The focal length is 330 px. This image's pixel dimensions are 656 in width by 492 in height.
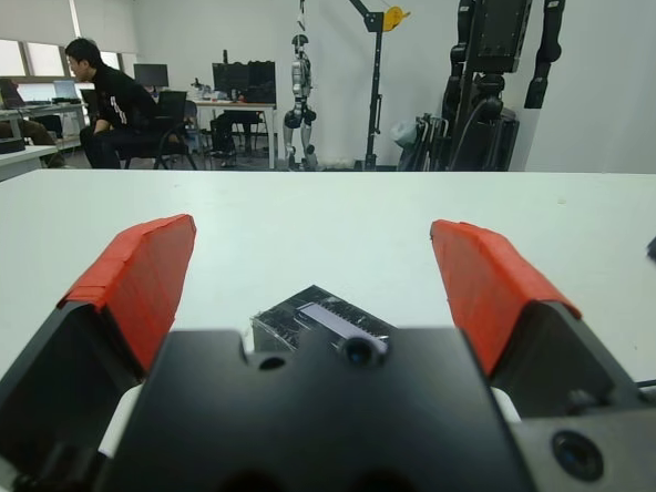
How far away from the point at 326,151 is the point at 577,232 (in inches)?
115.60

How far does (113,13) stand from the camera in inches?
149.04

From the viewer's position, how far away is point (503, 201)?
1.713ft

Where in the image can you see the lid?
(314, 315)

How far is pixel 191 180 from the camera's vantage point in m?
0.673

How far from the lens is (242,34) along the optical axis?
355.5cm

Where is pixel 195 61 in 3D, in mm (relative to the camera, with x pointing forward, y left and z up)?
(3750, 1489, 2072)

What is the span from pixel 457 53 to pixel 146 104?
85.37 inches

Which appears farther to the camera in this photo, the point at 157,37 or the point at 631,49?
the point at 157,37

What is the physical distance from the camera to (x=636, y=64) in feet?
6.865

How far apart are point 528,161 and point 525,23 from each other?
112.6 cm

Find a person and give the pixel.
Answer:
(109, 94)

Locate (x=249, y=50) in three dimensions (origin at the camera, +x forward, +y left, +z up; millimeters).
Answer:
(3603, 838, 2093)

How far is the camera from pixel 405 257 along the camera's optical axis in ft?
1.140

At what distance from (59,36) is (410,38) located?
3627 millimetres

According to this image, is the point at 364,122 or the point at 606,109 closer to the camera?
the point at 606,109

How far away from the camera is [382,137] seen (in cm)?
312.1

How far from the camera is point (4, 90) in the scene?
2.546 meters

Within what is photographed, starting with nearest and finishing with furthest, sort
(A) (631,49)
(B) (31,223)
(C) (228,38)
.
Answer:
(B) (31,223) → (A) (631,49) → (C) (228,38)
